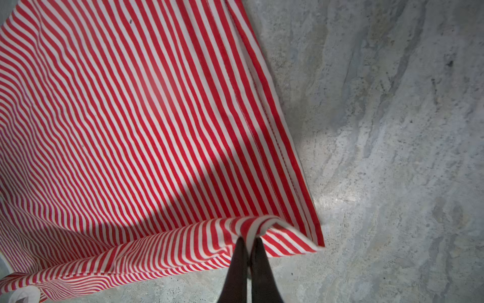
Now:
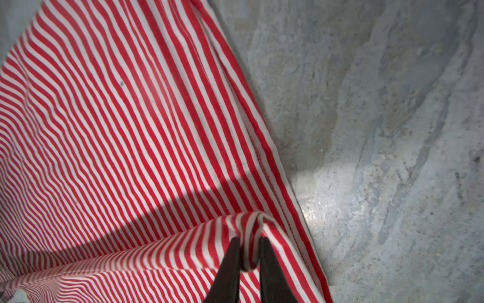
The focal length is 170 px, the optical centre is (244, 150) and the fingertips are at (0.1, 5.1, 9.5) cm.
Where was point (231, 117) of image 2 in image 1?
[232, 49]
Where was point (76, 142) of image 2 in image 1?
[85, 84]
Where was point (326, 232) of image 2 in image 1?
[316, 150]
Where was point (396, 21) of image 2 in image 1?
out of view
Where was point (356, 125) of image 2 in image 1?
[344, 39]
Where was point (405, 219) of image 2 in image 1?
[388, 129]
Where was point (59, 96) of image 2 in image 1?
[70, 37]
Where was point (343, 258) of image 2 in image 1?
[332, 176]
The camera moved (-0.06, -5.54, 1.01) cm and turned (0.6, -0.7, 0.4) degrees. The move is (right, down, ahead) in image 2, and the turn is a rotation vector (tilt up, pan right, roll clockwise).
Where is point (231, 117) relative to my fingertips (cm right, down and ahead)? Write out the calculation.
Same point in image 1: (232, 49)
Lens distortion: small, but non-square pixels can throw off triangulation
Depth: about 11.9 cm
Right of the camera = (x - centre x) * depth / focal length = (231 - 244) * 11.9 / 170 = -0.9 cm
Down from the camera = (y - centre y) * depth / focal length = (117 - 150) * 11.9 / 170 = -2.3 cm
Offset = (right, down, depth) - fingertips = (-0.9, -2.3, 11.9) - (0.1, 5.1, 9.5) = (-1.0, -7.4, 2.4) cm
Between the fingers? no
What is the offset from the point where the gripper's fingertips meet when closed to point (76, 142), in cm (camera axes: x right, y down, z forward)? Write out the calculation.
Same point in image 1: (85, 84)
Lens distortion: small, but non-square pixels can throw off triangulation
Depth: about 16.2 cm
Right of the camera = (x - centre x) * depth / focal length = (76 - 244) * 16.2 / 170 = -16.0 cm
Down from the camera = (y - centre y) * depth / focal length = (142 - 150) * 16.2 / 170 = -0.8 cm
Offset = (right, down, depth) - fingertips = (-16.0, -0.8, 16.2) - (0.1, 5.1, 9.5) = (-16.1, -5.9, 6.7) cm
Between the fingers? no
